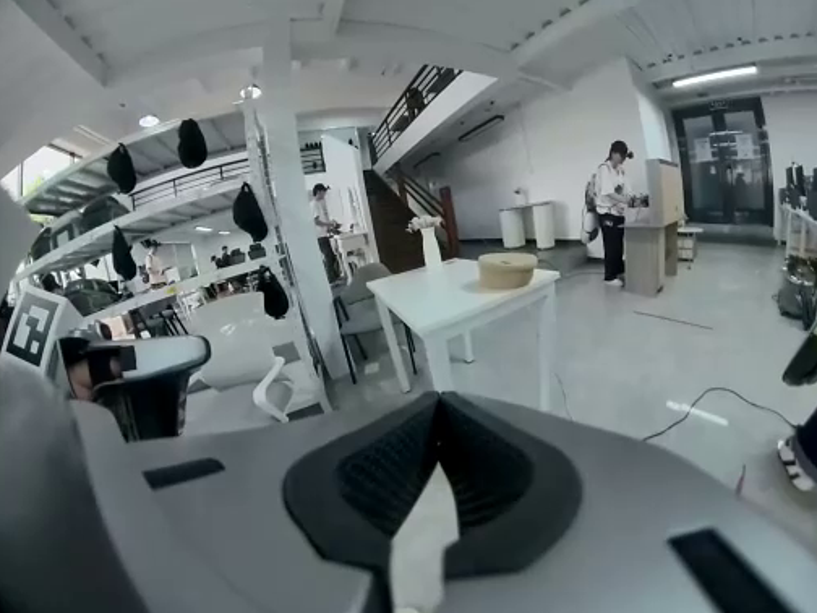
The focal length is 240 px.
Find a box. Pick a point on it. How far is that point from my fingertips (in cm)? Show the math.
Where the fingertips would meet: pixel (423, 388), depth ~ 10.7 cm
Box: pixel (506, 270), depth ~ 77.4 cm
Forward = object depth - fingertip depth = 77.4 - 10.7 = 66.7 cm
Right of the fingertips ~ 22.9 cm
Down from the fingertips ~ -6.6 cm
Straight-line distance = sqrt(forward**2 + right**2 + down**2) = sqrt(66.7**2 + 22.9**2 + (-6.6)**2) = 70.8 cm
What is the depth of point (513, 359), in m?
1.616
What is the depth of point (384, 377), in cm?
166.1
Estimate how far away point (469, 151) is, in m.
4.855
